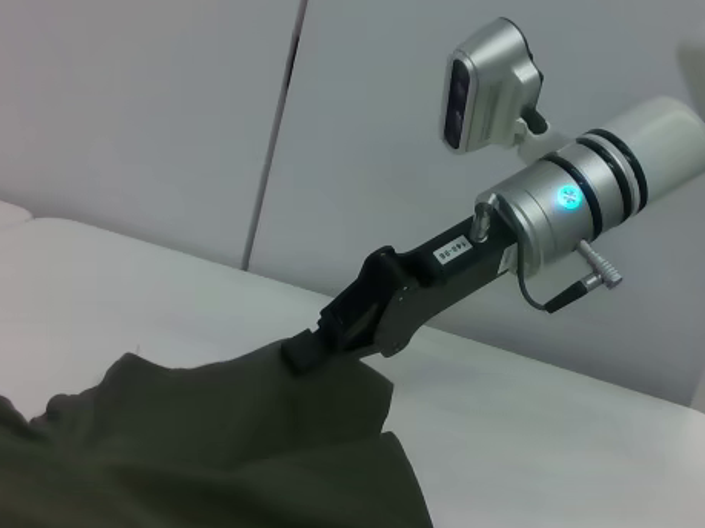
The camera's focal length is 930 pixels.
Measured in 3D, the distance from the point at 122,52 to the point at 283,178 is 6.8 inches.
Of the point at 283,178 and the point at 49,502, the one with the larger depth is the point at 283,178.
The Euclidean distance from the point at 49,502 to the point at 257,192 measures 17.5 inches.
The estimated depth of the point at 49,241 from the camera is 29.6 inches.
